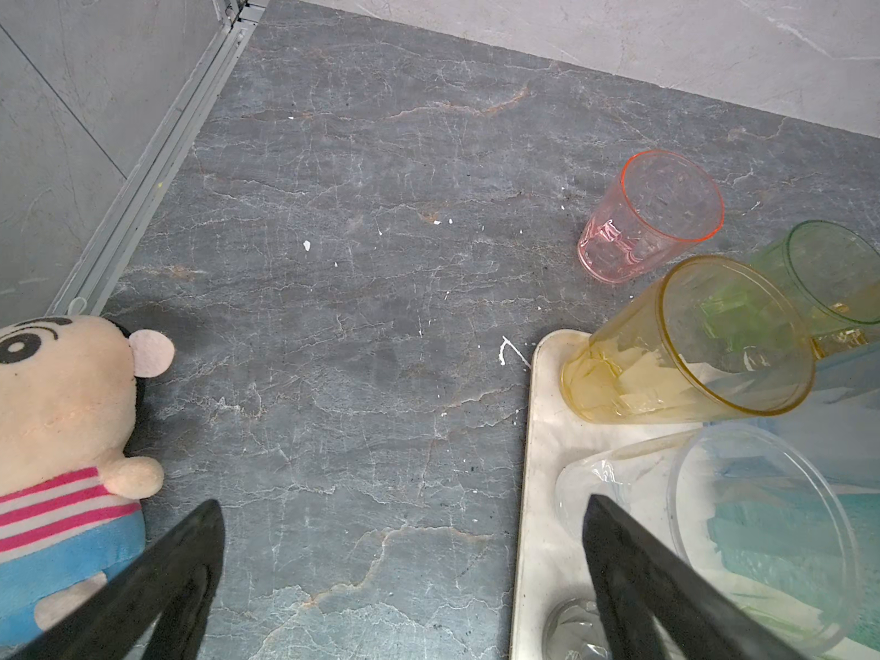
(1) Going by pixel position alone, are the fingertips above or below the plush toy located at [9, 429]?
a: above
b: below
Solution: b
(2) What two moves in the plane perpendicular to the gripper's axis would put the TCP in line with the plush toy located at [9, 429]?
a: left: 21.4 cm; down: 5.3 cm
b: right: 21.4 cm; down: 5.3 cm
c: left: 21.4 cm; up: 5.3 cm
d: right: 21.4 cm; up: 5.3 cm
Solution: a
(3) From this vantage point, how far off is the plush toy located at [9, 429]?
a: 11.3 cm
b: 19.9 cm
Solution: b
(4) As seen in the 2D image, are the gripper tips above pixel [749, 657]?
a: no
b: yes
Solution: b
